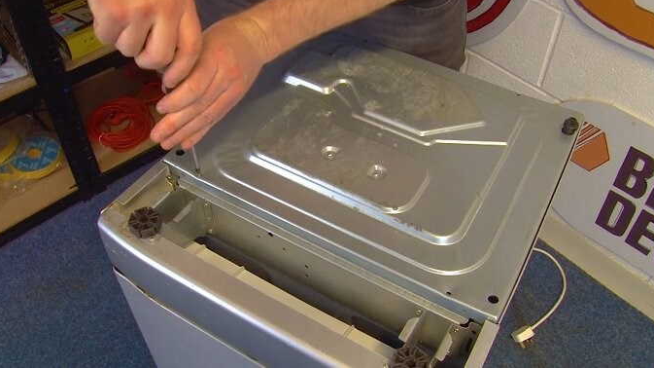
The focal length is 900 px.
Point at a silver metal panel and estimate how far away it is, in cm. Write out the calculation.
Position in the image: (395, 173)
Opposite edges: (167, 156), (546, 205)
Span in the image = sqrt((546 - 167)^2 + (205 - 156)^2) = 382 px
Physical span: about 59.0 cm
Depth = focal length * physical span / span in the image = 900 * 59.0 / 382 = 139.0 cm
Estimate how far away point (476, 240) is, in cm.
132.6
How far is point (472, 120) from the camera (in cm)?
145.7
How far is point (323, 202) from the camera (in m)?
1.356
